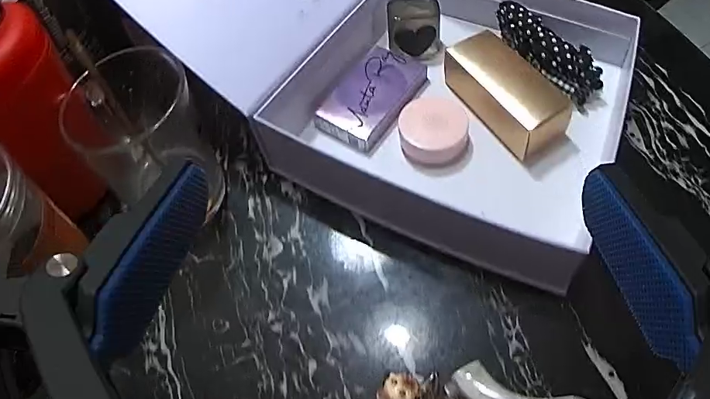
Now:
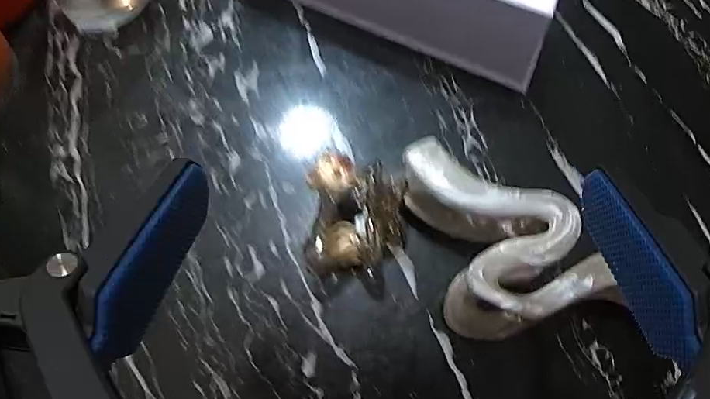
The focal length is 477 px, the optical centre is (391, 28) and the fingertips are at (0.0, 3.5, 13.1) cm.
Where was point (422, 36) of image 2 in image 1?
[473, 253]
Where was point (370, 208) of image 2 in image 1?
out of view
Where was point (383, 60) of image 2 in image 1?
[439, 273]
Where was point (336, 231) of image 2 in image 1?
out of view
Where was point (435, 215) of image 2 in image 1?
out of view
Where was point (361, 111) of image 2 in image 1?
[420, 322]
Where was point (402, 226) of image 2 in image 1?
out of view
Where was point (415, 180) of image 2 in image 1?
[464, 396]
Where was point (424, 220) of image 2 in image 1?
out of view
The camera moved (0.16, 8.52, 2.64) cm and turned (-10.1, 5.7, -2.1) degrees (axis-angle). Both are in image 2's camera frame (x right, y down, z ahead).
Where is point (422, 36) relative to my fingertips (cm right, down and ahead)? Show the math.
Same point in image 1: (473, 253)
Lens distortion: too large to triangulate
Estimated depth ≈ 26.0 cm
Right of the camera = (x - centre x) · depth / focal length = (422 - 391) · 26.0 / 477 = 1.7 cm
Down from the camera = (y - centre y) · depth / focal length = (36 - 28) · 26.0 / 477 = 0.4 cm
From the fingertips = (right, down, depth) - fingertips = (1.7, 0.4, 26.0) - (0.0, 3.5, 13.1) = (1.7, -3.1, 12.9) cm
Between the fingers? no
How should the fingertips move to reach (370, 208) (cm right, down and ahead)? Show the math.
Same point in image 1: out of view, so can't triangulate
Estimated depth ≈ 18.7 cm
Right of the camera ≈ -0.9 cm
Down from the camera ≈ 7.4 cm
From the fingertips = (right, down, depth) - fingertips = (-0.9, 7.4, 18.7) - (0.0, 3.5, 13.1) = (-0.9, 3.9, 5.6) cm
Between the fingers? no
